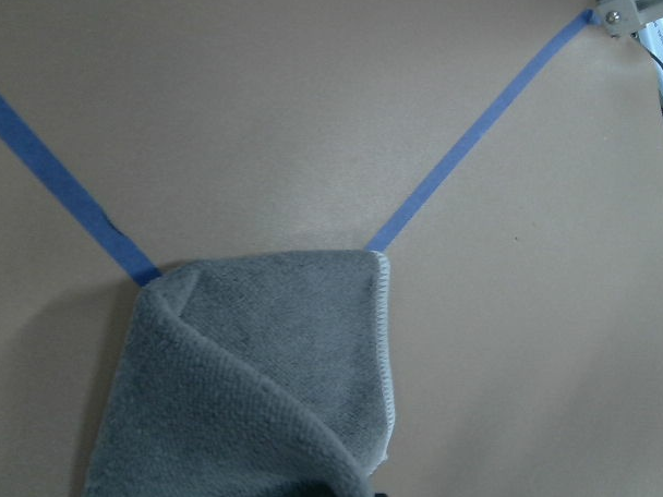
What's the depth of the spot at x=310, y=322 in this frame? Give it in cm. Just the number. 24.4
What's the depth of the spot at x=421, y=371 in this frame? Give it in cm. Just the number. 28.8
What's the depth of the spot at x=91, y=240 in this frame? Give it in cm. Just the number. 19.7
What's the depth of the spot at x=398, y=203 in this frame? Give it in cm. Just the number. 28.1
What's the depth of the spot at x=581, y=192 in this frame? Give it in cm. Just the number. 37.2
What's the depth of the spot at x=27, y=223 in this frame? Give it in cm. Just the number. 18.6
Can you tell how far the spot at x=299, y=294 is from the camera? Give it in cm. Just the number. 24.0
